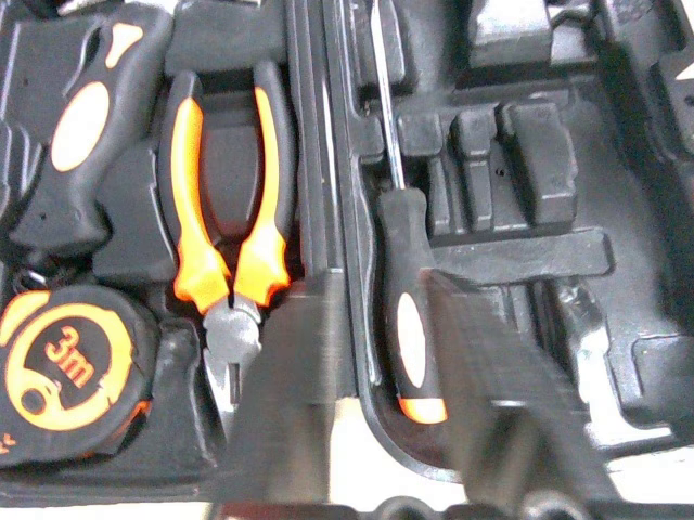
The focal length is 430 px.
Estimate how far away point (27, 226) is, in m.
0.153
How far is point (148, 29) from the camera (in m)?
0.176
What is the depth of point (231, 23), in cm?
17.7
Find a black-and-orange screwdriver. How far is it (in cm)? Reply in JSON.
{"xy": [401, 205], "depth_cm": 15.4}
